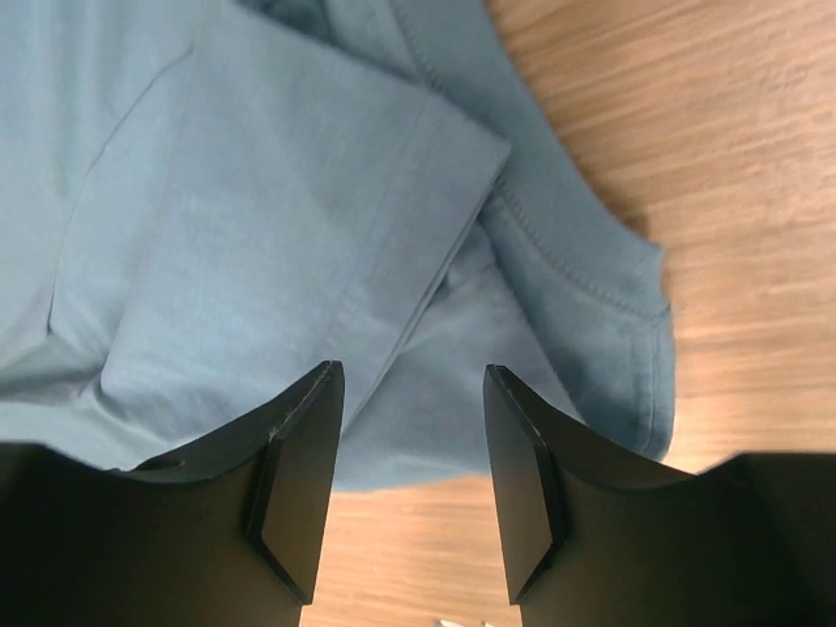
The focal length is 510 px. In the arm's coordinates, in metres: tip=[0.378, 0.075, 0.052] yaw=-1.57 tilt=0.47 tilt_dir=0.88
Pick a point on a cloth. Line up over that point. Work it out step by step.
Cloth: pixel (244, 188)
Where the gripper would land: (440, 327)
Offset right in the image ≈ -0.065 m
Offset up in the image ≈ 0.041 m
Image right, in the arm's axes = (cos(yaw), sin(yaw)) = (cos(-1.57), sin(-1.57)) = (0.001, -1.000)
Image up, in the arm's axes = (-sin(yaw), cos(yaw)) = (1.000, 0.001)
Move = offset right × image right + offset up × image up = -0.065 × (0.001, -1.000) + 0.041 × (1.000, 0.001) = (0.041, 0.065) m
Goal = tip + move = (0.378, 0.075) + (0.041, 0.065) = (0.419, 0.140) m
Distance to move = √(0.041² + 0.065²) = 0.077 m
Lined up to begin with (within 0.02 m)? 0.077 ≥ 0.02, so no
